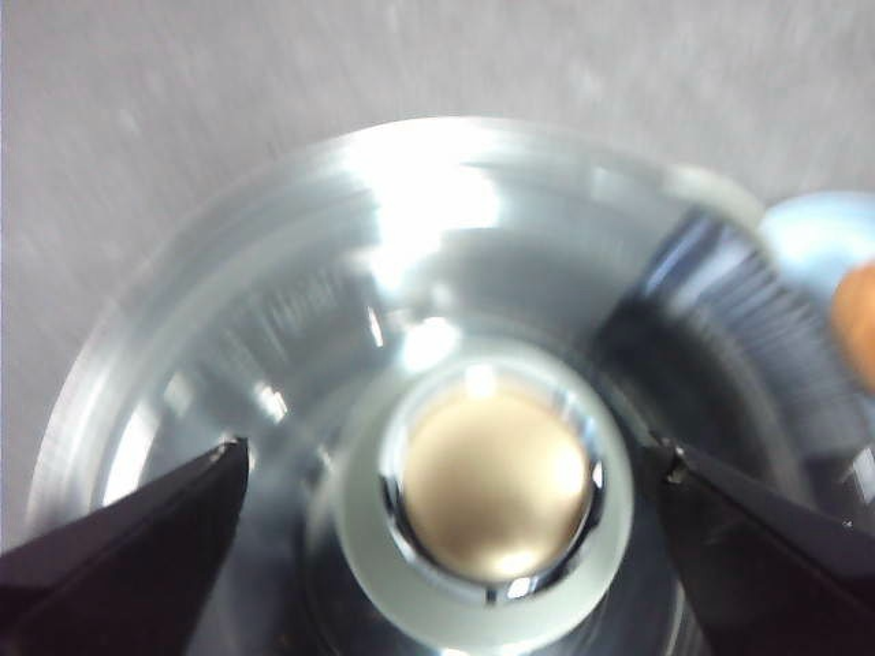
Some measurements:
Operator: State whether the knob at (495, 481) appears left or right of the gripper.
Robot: Right.
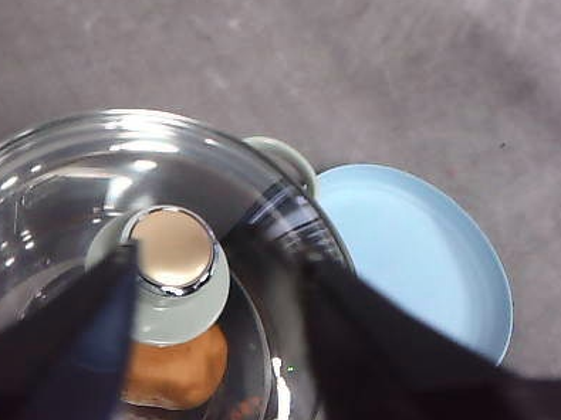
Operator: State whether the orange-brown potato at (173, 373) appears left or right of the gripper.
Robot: Left.
